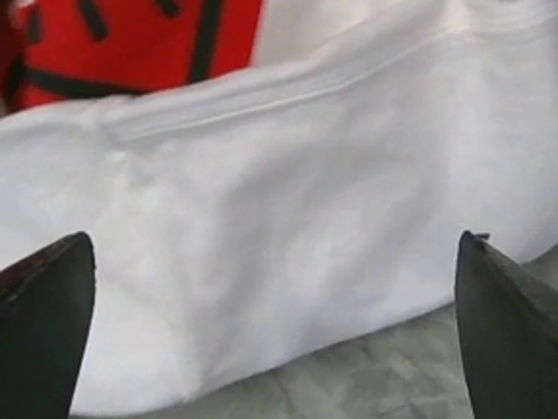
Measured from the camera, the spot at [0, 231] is 24.5 cm away.
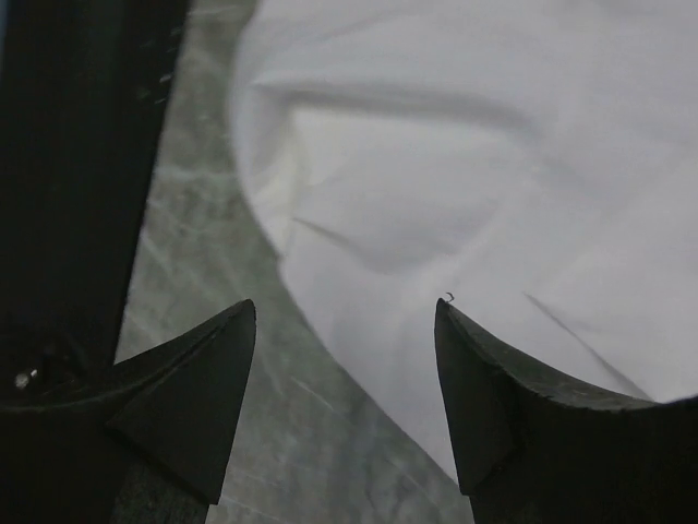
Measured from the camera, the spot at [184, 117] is 24.7 cm away.
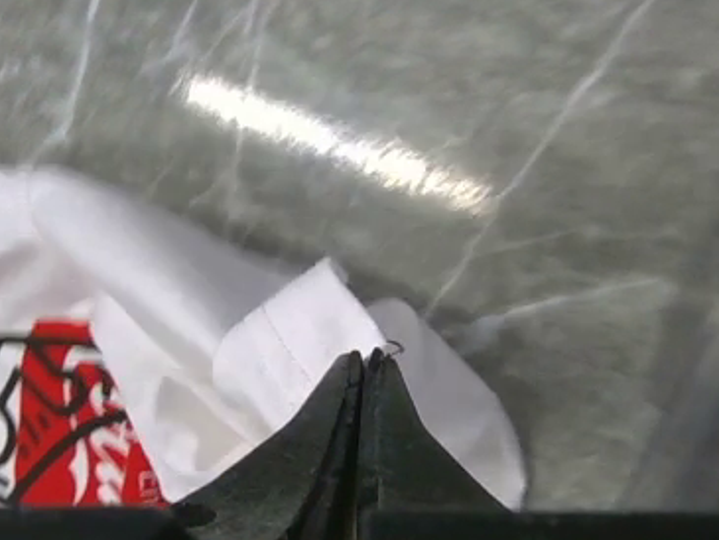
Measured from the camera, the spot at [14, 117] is 46.0 cm away.
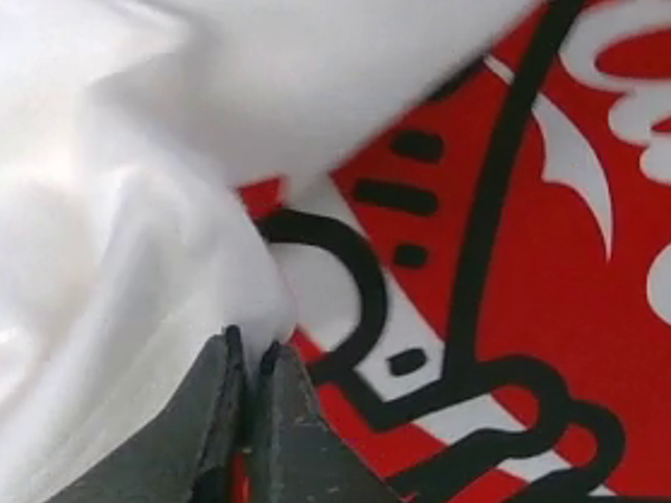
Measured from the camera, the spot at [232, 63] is 17.1 cm away.
